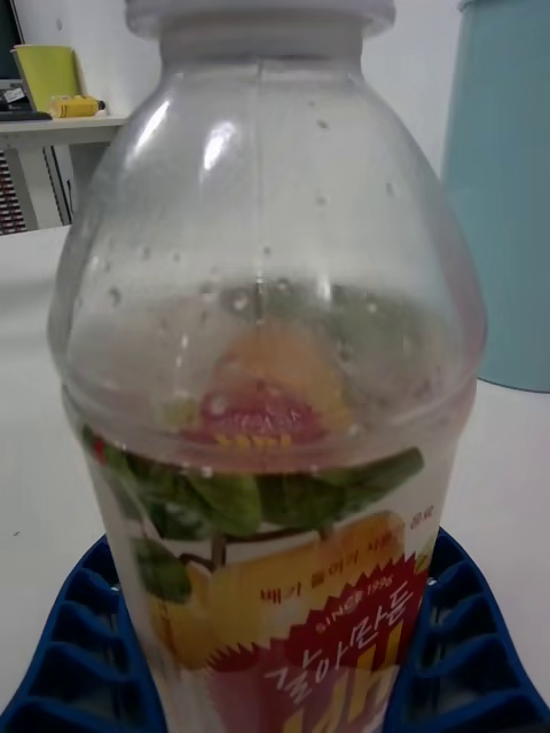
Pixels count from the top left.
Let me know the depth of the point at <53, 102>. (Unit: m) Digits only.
1.436

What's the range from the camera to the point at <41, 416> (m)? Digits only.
0.296

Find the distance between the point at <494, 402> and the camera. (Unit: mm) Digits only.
294

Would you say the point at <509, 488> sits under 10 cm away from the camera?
No

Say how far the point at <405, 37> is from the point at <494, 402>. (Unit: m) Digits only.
0.418

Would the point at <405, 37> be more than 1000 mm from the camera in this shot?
No

